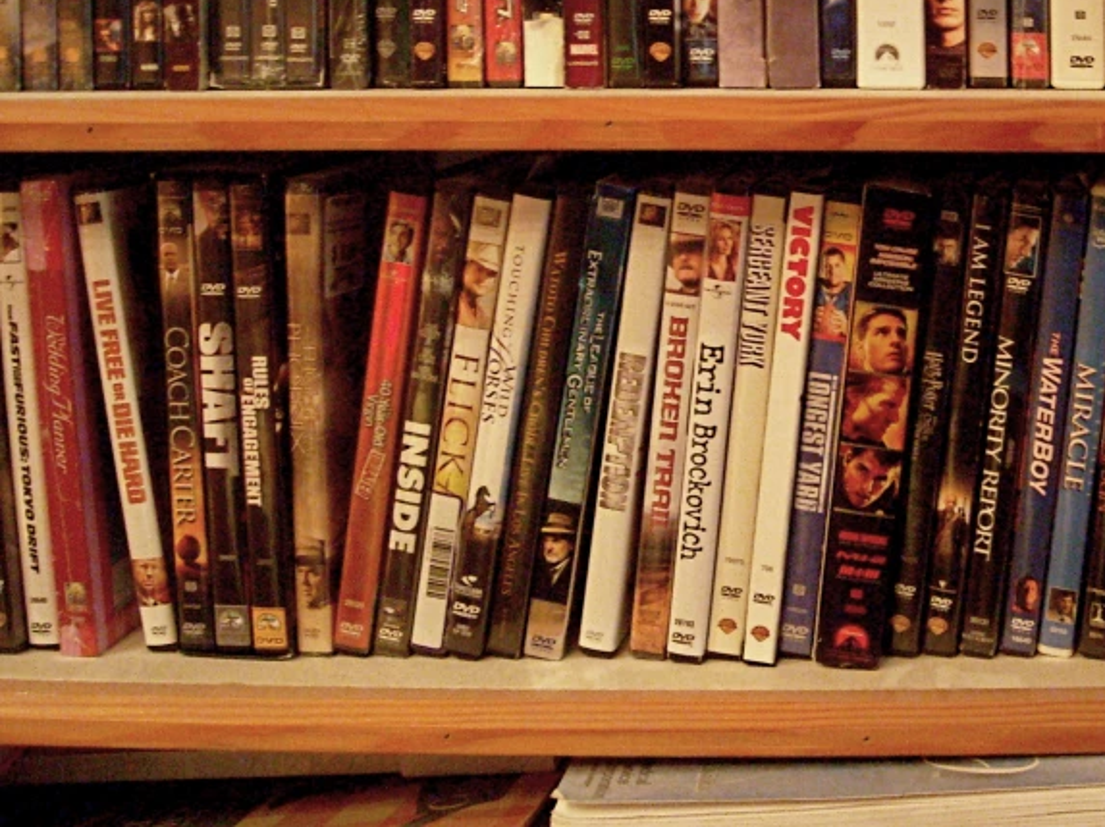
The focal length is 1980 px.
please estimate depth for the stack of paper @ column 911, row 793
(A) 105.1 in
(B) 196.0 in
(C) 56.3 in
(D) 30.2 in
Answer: (D)
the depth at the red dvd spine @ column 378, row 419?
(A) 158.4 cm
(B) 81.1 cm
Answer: (B)
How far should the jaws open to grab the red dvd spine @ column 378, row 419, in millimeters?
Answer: 14 mm
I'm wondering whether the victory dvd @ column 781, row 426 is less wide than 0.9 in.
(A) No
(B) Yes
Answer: (B)
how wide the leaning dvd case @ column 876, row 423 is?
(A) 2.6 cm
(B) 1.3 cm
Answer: (A)
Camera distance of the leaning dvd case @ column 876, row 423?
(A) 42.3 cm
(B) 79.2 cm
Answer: (B)
